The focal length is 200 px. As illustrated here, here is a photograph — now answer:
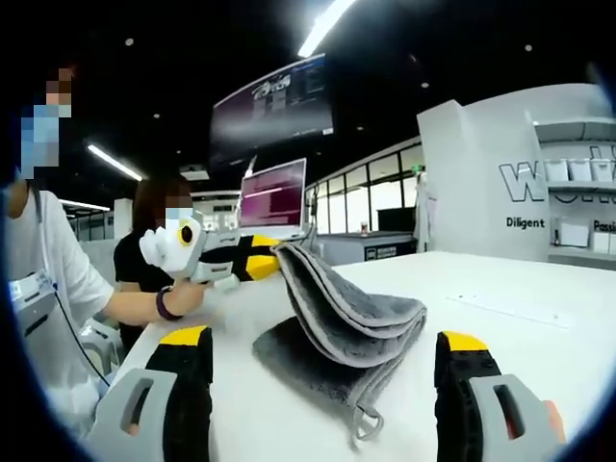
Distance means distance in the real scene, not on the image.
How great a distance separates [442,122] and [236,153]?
2828 mm

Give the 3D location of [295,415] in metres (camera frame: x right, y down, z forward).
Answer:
(-0.021, 0.151, 0.128)

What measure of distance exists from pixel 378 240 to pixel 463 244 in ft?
3.852

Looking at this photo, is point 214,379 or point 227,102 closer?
point 214,379

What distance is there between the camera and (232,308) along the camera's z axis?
1.245ft

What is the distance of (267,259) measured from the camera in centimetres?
24.4

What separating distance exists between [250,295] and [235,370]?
11.45 inches

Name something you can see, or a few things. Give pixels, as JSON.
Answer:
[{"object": "thin flat strip", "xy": [505, 310]}, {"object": "towel", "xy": [342, 332]}, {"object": "white table", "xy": [540, 346]}, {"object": "seated person", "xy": [133, 258]}]

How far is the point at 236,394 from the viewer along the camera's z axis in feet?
0.484

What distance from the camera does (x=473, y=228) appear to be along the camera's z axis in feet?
6.759

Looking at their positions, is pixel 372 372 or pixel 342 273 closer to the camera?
pixel 372 372

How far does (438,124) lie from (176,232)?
3182mm

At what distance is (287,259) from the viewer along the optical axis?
0.239m

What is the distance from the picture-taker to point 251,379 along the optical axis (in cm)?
17.4

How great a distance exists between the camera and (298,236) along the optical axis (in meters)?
0.620

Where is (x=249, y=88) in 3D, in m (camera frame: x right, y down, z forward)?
(-0.299, -0.652, 0.650)

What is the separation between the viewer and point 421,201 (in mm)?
2436

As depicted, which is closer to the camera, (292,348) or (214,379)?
(214,379)
